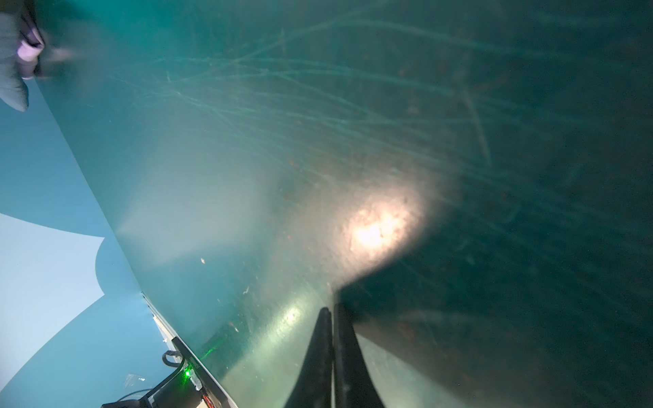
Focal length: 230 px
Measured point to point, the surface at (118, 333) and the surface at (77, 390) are 124 mm apart.
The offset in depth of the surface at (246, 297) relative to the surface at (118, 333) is -410 mm.
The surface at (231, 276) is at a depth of 152 mm.
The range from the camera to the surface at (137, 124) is 149 mm.
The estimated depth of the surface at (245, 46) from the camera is 72 mm.
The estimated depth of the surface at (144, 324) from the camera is 598 mm.
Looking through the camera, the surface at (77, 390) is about 526 mm away.
